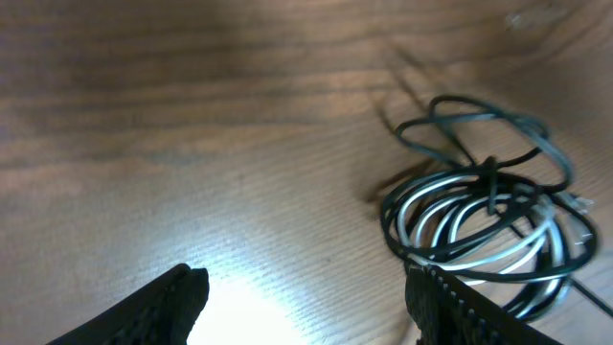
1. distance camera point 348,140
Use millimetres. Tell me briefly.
Seen from the camera, point 348,140 lies at a depth of 222 millimetres.
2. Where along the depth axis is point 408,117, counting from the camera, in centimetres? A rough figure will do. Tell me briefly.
From the viewpoint of this photo, point 408,117 is 24 centimetres away.
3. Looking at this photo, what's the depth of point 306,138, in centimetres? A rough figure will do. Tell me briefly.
Point 306,138 appears at a camera distance of 21 centimetres.
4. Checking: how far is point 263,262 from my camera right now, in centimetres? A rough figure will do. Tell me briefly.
From where the picture was taken, point 263,262 is about 20 centimetres away.
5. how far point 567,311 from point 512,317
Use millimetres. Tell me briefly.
Between point 567,311 and point 512,317, the distance is 367 millimetres.
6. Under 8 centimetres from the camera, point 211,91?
No.
